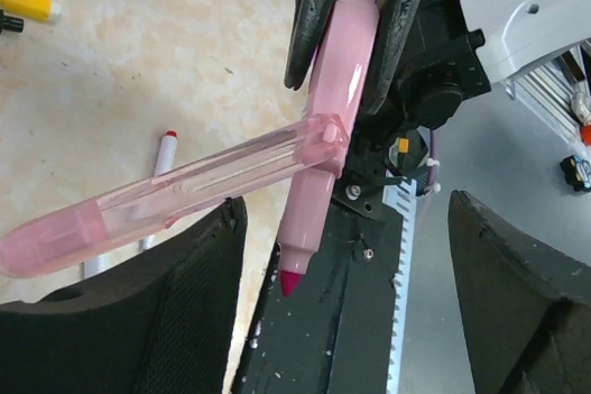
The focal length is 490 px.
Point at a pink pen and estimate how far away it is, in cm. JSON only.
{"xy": [127, 213], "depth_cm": 10.6}
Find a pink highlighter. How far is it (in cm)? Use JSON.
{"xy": [97, 225], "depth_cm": 10.5}
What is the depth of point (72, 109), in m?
0.300
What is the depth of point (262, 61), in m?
0.429
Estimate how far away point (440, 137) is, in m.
0.561
